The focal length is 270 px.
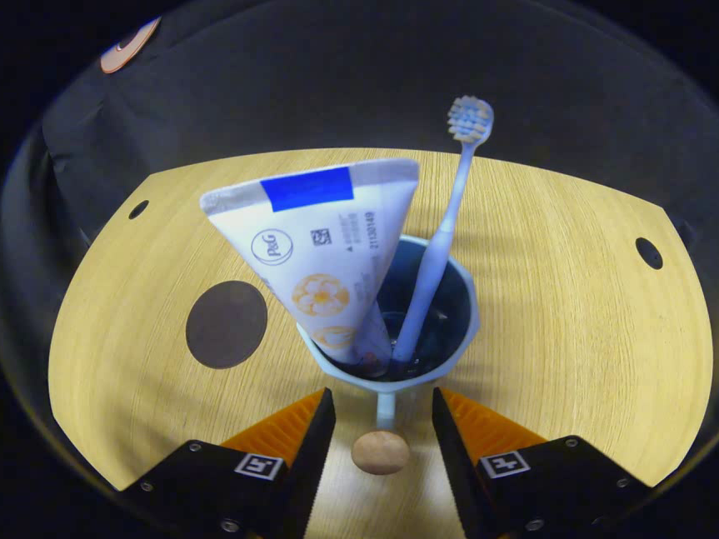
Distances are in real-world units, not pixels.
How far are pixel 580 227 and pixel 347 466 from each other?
0.35 meters

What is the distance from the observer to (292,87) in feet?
0.88

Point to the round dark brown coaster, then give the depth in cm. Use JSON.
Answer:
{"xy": [227, 324], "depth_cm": 23.1}

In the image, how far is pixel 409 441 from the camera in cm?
14.9

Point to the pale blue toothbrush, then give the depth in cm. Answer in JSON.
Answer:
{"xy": [439, 239], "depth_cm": 11.0}

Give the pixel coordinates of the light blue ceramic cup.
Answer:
(389, 373)

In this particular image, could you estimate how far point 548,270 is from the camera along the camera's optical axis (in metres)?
0.21

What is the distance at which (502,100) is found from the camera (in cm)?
21.5

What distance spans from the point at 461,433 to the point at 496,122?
35.0 cm

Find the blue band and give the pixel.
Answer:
(309,188)

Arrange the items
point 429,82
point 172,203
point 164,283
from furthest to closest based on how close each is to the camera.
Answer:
point 172,203 > point 164,283 > point 429,82

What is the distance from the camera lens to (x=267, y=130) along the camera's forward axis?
1.155 ft

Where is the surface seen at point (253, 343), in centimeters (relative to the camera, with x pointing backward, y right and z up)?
(-21.6, -9.5, -7.3)

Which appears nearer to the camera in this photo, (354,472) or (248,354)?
(354,472)

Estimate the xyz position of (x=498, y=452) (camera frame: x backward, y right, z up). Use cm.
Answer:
(-6.4, 4.9, -7.5)

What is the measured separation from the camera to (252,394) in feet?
0.62

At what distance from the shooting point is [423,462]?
0.449 feet

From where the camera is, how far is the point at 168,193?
1.360ft

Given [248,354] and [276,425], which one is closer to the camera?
[276,425]

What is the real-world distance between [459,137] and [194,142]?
0.52 metres

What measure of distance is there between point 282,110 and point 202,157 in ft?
0.81

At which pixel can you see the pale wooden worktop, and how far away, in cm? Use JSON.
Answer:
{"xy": [576, 306], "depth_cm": 18.1}
